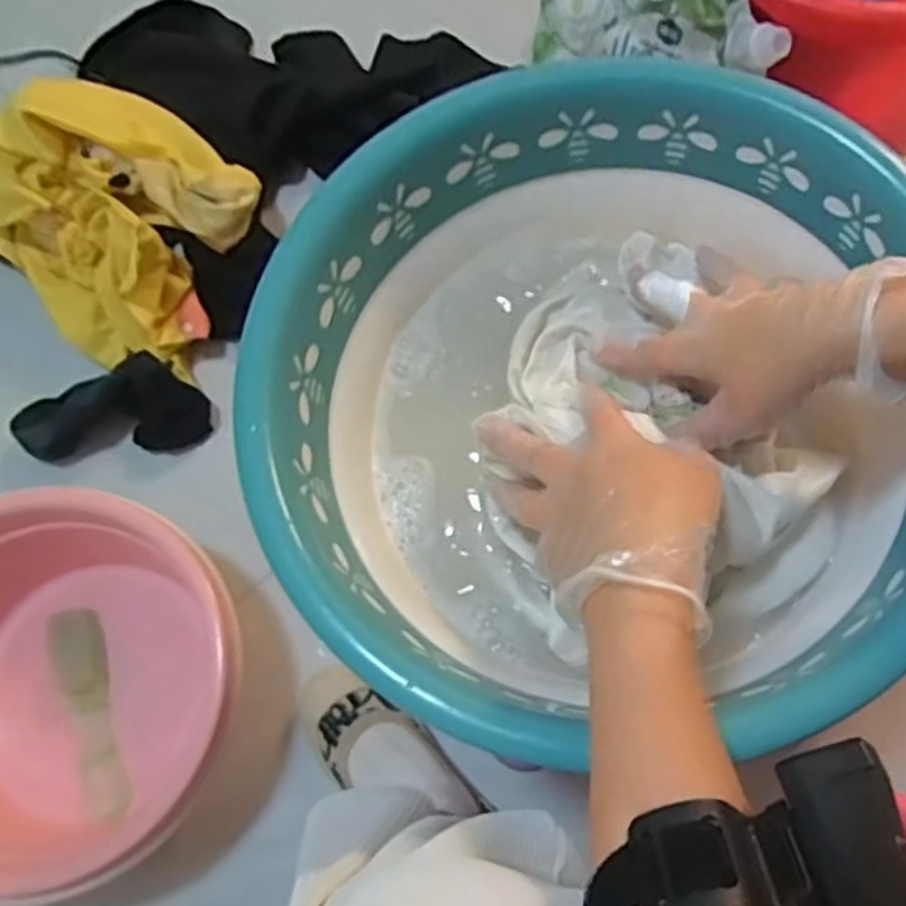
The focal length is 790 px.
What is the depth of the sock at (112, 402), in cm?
76.1
